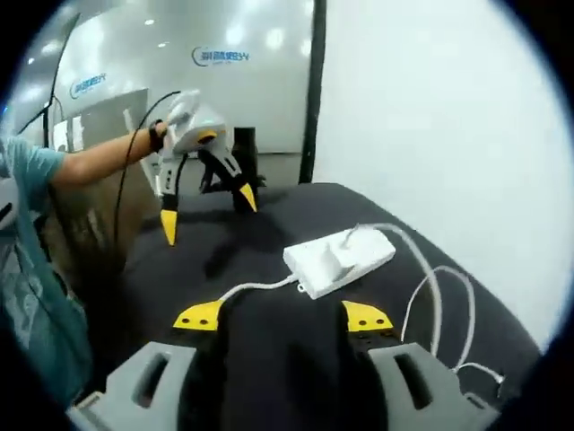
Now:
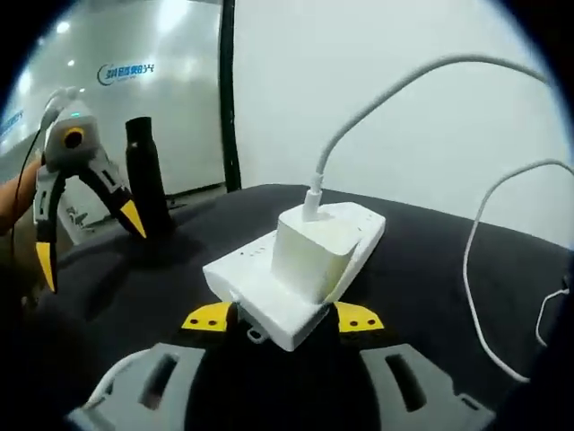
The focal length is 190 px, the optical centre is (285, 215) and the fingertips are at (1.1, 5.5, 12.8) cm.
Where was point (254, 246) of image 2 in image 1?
[314, 244]
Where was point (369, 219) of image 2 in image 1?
[383, 248]
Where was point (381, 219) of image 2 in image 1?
[392, 249]
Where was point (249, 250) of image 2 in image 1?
[311, 245]
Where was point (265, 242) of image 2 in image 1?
[320, 245]
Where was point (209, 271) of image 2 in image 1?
[287, 252]
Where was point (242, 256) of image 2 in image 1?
[306, 249]
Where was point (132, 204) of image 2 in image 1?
[248, 186]
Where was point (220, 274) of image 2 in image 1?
[292, 255]
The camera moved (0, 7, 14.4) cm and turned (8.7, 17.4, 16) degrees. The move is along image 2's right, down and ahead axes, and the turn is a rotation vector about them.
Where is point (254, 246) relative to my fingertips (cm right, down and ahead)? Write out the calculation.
Match in image 1: (314, 244)
Lens distortion: small
Corrected for the turn = (314, 244) rotated by (-8.7, -17.4, -16) degrees = (268, 273)
Shift in y = 273 - 246 = 27 px
Pixels from centre = 273 - 215 = 58 px
Depth = (focal length * move down - pixels from centre * move ahead) / shift = (190 * 7 - 58 * 14.4) / 27 = (1330 - 835.2) / 27 = 494.8 / 27 = 18.3 cm
Right of the camera ≈ -3.1 cm
Down from the camera ≈ 3.1 cm
From the fingertips = (right, down, depth) - fingertips = (-3.1, 3.1, 18.3) - (1.1, 5.5, 12.8) = (-4.2, -2.4, 5.5) cm
Would closing now pinch that exact spot? no
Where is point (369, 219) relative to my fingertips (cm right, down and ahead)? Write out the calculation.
Match in image 1: (383, 248)
Lens distortion: too large to triangulate
Estimated depth ≈ 21.7 cm
Right of the camera ≈ 10.3 cm
Down from the camera ≈ 0.5 cm
From the fingertips = (right, down, depth) - fingertips = (10.3, 0.5, 21.7) - (1.1, 5.5, 12.8) = (9.2, -5.0, 8.9) cm
Would closing now pinch that exact spot? no
